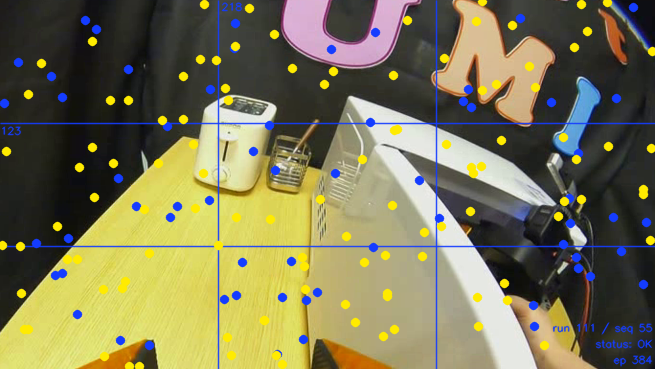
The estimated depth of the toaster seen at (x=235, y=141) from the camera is 507 mm.
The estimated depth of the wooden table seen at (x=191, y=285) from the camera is 327 mm.
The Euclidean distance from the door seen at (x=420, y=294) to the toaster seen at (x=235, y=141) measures 428 mm.
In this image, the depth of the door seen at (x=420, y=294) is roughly 177 mm.
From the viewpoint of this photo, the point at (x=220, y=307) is 317 mm away.
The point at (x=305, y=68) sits 704 mm from the camera.
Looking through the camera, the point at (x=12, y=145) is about 281 mm away.
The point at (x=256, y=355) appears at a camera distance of 279 mm.
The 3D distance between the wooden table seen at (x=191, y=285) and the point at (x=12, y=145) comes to 387 mm.
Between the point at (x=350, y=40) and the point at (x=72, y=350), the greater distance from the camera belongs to the point at (x=350, y=40).
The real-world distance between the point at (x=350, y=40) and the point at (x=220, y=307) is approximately 681 mm.
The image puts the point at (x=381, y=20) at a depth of 631 mm.
